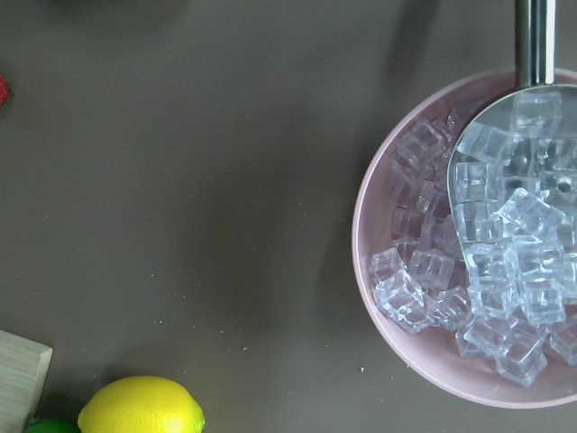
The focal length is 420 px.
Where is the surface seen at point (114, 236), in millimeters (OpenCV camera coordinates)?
(-148, 18, 352)

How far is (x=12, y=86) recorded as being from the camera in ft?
1.14

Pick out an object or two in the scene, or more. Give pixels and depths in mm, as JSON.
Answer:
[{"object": "strawberry", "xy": [3, 87], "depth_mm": 335}]

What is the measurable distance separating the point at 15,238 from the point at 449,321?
354 mm

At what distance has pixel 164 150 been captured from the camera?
34.8 cm

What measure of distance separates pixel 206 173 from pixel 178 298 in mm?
108

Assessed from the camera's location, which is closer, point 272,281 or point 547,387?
point 547,387

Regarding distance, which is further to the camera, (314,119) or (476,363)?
(314,119)

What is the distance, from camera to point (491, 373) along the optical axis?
27.6 cm

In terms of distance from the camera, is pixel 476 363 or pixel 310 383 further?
pixel 310 383

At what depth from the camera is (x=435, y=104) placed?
253 millimetres

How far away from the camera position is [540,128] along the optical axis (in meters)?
0.25

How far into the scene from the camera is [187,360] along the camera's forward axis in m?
0.35

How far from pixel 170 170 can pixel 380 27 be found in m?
0.21

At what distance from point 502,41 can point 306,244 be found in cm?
22.9

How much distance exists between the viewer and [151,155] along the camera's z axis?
0.35 metres

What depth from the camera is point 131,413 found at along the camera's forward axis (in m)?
0.30

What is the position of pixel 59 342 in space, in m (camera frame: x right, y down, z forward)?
(-0.198, 0.109, 0.357)
